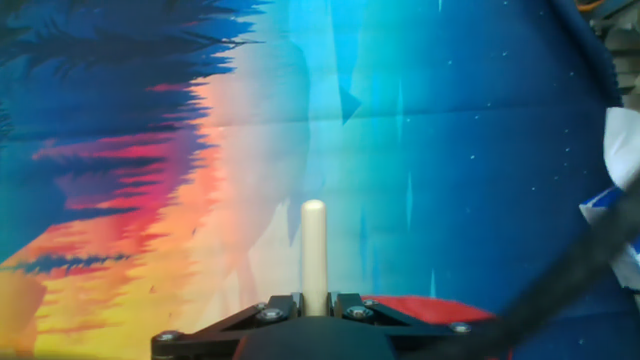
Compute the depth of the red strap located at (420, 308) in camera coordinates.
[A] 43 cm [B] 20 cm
A

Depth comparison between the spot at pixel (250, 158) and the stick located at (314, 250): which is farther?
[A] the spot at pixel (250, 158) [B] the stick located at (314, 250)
A

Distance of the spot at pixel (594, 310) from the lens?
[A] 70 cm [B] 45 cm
B

